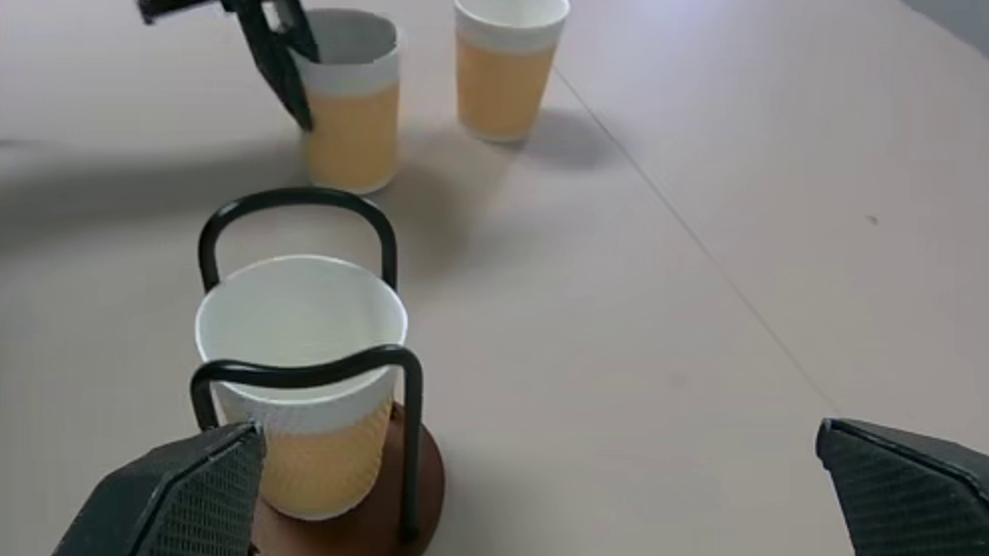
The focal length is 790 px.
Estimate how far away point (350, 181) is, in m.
0.458
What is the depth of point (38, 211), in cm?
43.5
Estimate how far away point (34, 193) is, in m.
0.445
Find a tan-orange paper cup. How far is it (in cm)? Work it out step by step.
Pixel: (512, 15)
Endpoints: (458, 58), (552, 58)
Span in the image = 552 - 458 = 94 px
Actual span ≈ 5.7 cm
Depth = focal length × actual span / span in the image = 790 × 5.7 / 94 = 47.9 cm
